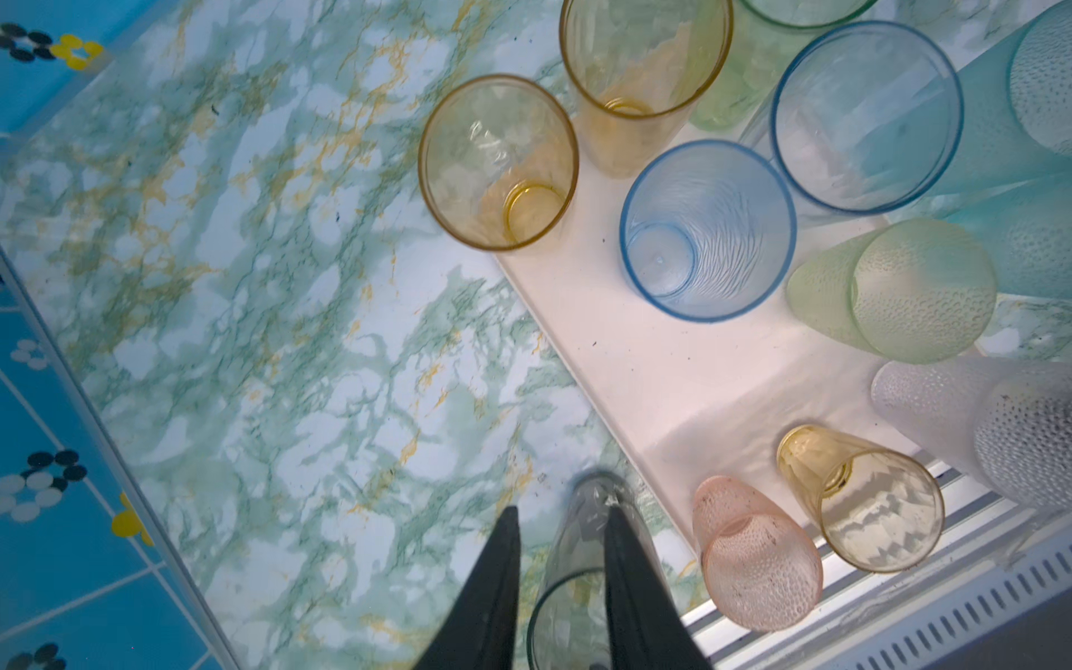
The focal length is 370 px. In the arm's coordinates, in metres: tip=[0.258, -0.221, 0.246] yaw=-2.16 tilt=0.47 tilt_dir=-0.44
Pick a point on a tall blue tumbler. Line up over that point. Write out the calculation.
Tall blue tumbler: pixel (995, 140)
Where the gripper would land: (573, 377)
Offset right in the image ≈ 0.237 m
Offset up in the image ≈ 0.139 m
Image right, in the arm's axes = (cos(yaw), sin(yaw)) = (cos(-2.16), sin(-2.16)) = (-0.556, -0.831)
Image up, in the arm's axes = (-sin(yaw), cos(yaw)) = (0.831, -0.556)
Move = offset right × image right + offset up × image up = 0.237 × (-0.556, -0.831) + 0.139 × (0.831, -0.556) = (-0.016, -0.274) m
New position = tip + move = (0.258, -0.221) + (-0.016, -0.274) = (0.242, -0.495) m
Distance to move = √((-0.016)² + (-0.274)²) = 0.274 m
Lined up before the move (within 0.02 m)? 0.274 ≥ 0.02, so no
